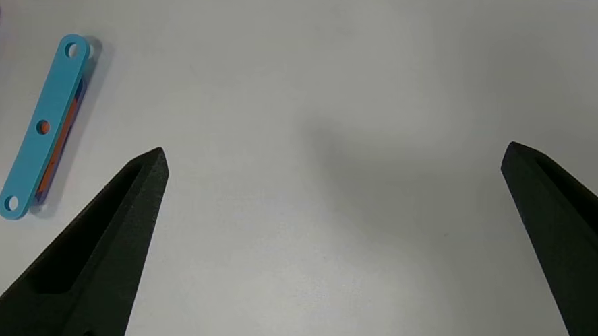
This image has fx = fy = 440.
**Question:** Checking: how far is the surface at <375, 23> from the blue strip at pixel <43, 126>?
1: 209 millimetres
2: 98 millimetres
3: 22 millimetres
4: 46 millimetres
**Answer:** 1

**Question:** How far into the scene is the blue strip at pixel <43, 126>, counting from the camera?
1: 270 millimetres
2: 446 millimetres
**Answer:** 1

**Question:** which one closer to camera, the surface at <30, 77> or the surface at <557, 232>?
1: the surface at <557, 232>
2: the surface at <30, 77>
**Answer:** 1

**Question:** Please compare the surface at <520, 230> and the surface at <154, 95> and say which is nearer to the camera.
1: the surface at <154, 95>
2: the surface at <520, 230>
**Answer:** 2

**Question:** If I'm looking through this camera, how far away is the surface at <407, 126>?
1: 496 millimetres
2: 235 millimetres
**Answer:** 2

